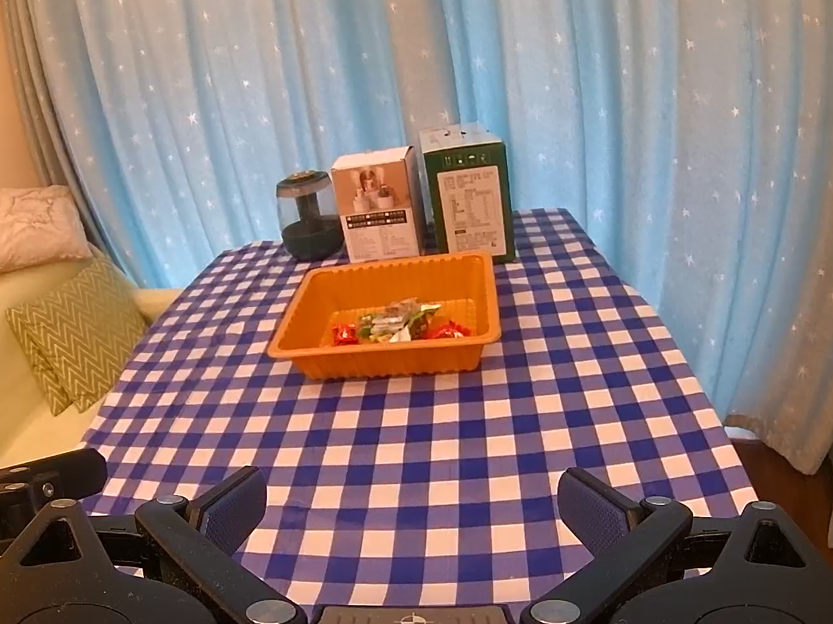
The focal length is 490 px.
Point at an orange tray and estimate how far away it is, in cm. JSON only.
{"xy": [458, 280], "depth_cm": 69.5}
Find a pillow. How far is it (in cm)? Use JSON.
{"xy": [26, 228], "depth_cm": 118.5}
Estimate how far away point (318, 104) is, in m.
1.016
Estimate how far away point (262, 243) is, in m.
1.072
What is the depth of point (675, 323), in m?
1.072
